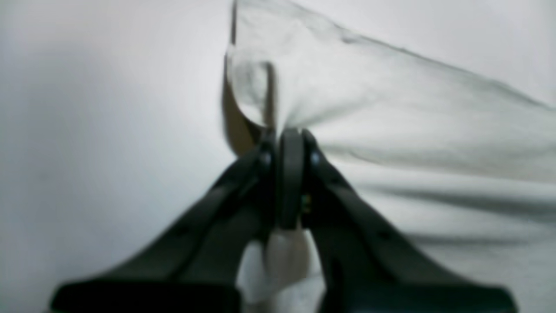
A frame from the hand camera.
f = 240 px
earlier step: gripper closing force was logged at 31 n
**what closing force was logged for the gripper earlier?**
the logged closing force was 31 n.

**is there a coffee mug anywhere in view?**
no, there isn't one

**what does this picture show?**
a dark gripper is pinching a pale cloth above a plain light surface.

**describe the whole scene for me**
a dark two-fingered gripper comes in from the bottom of the frame and pinches a pale, whitish cloth. the cloth is bunched up at the fingertips and spreads out to the right over a plain light grey surface. nothing else is clearly visible around it.

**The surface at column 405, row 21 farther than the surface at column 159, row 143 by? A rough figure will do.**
approximately 5 centimetres

